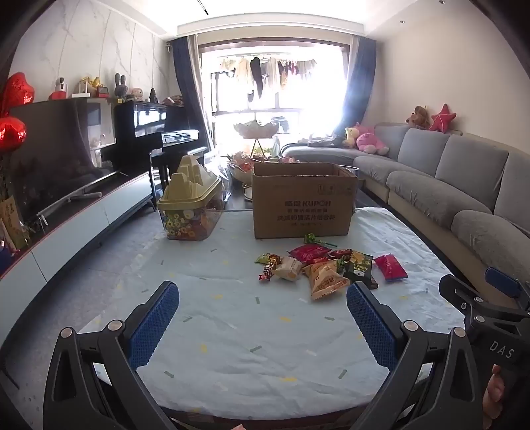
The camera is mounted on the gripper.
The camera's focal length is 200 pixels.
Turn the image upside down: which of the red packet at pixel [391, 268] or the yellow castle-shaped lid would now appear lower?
the yellow castle-shaped lid

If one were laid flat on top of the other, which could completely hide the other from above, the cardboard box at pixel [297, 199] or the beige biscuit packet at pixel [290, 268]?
the cardboard box

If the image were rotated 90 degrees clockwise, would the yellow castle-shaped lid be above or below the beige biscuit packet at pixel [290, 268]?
above

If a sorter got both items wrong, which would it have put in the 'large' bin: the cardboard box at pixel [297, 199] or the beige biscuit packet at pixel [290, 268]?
the beige biscuit packet

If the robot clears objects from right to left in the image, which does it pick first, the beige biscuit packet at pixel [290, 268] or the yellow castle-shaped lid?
the beige biscuit packet

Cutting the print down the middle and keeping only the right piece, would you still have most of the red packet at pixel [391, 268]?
yes

